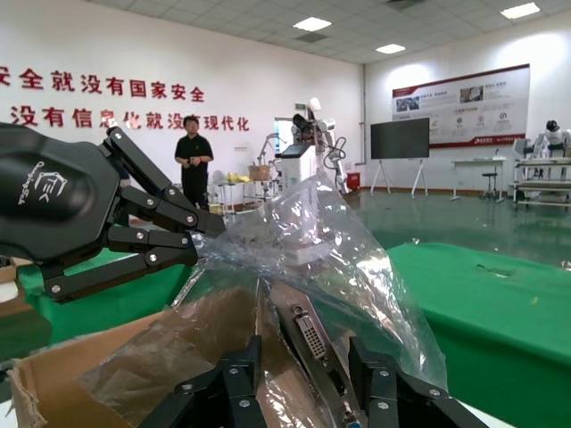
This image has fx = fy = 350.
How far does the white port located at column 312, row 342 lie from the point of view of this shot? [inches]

Its depth is about 6.6 in.

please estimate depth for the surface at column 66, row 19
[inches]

Approximately 187.3 in.

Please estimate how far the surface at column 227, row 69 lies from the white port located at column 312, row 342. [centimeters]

Estimated: 676.1 cm.

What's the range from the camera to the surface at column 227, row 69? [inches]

The camera is 246.8 in from the surface at column 227, row 69.

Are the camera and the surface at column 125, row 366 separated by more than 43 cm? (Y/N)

N

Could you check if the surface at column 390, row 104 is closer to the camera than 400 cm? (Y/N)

N

